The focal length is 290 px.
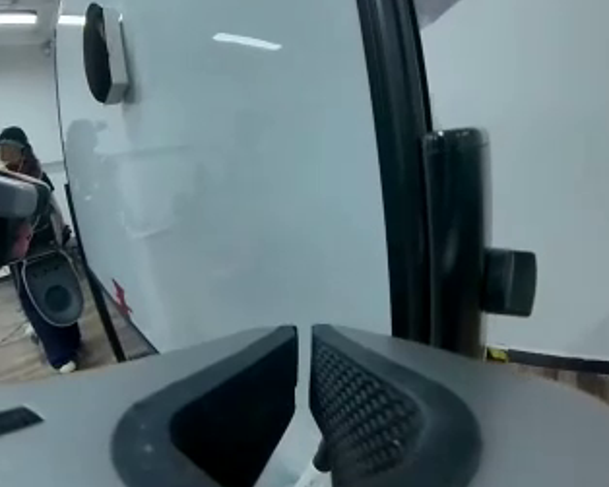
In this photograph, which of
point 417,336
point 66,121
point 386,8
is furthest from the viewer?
point 66,121

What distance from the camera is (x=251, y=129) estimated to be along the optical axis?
0.532 ft

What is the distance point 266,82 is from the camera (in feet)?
0.469

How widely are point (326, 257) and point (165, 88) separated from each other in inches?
7.97

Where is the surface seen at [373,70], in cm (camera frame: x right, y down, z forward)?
(2.8, -6.7, 10.1)

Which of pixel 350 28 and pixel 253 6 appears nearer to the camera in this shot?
pixel 350 28

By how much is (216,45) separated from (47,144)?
475.7cm

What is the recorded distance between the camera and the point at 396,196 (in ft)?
0.373

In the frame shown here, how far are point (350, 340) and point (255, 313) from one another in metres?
0.135

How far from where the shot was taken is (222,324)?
269 mm

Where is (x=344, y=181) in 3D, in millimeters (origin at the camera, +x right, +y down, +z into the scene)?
(19, -28, 132)

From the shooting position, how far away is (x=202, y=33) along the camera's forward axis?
16.4cm

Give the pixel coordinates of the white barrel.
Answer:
[291, 480]

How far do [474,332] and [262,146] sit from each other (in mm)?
139

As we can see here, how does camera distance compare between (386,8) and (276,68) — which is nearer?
(386,8)

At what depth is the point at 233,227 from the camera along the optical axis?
0.675 ft

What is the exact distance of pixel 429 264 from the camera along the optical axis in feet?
0.363

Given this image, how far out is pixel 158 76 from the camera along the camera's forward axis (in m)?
0.221
